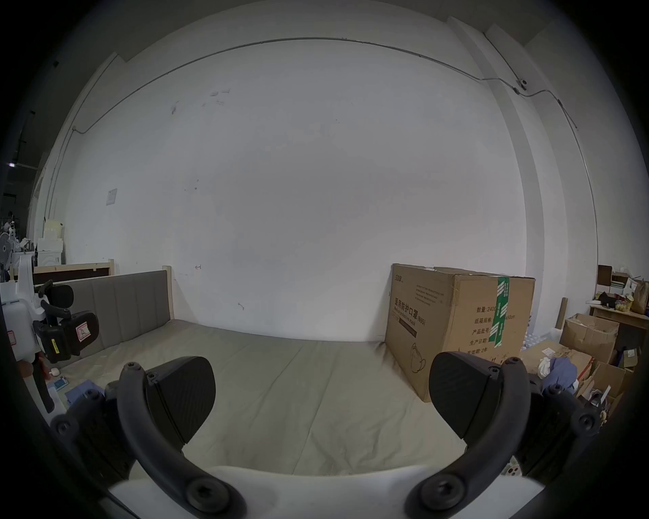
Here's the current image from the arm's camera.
What distance separates point <279, 248> from the camera? Answer in mm. No need to be exact.
Answer: roughly 1116 millimeters
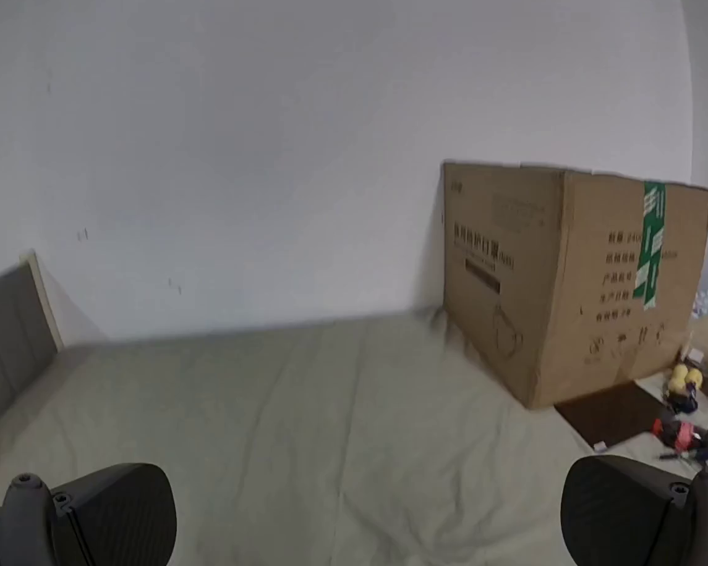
What distance separates point <445, 145> from the camera? Answer in mm. No need to be exact.
Answer: roughly 1055 millimeters
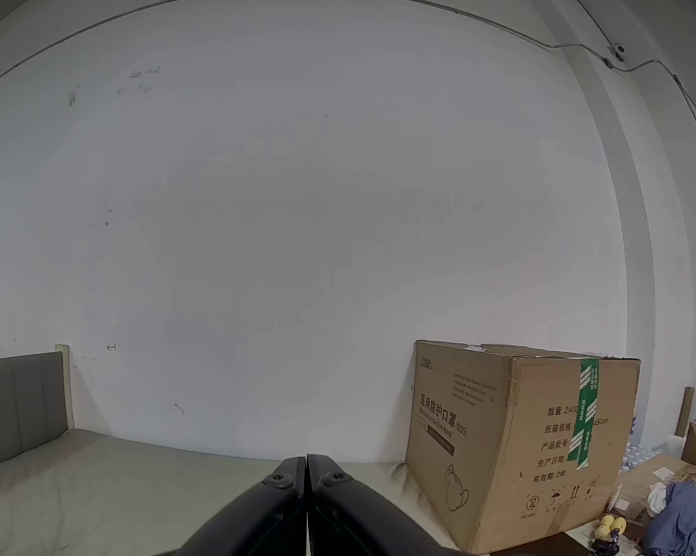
What distance separates point <143, 492> from the camera? Answer in mm. No need to be exact.
Answer: roughly 584 millimeters
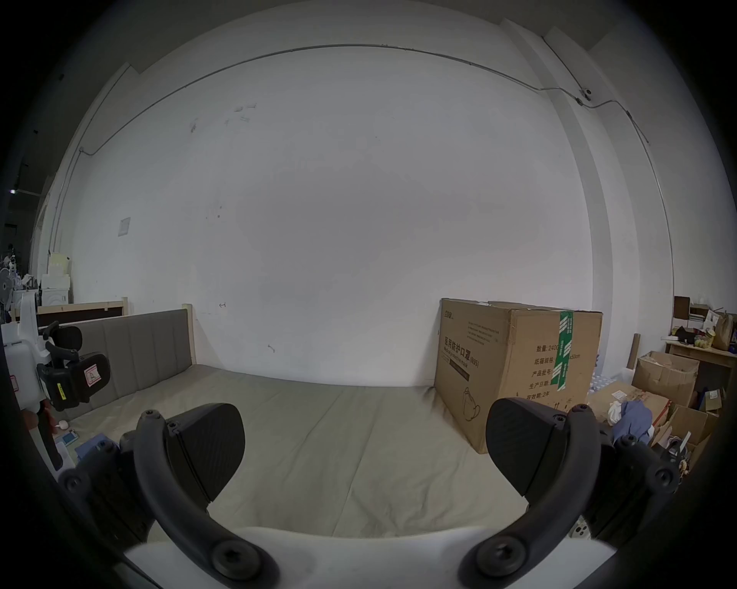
What distance separates point <301, 165> from the camera? Answer in mm. No need to be exact.
Answer: roughly 1092 millimeters
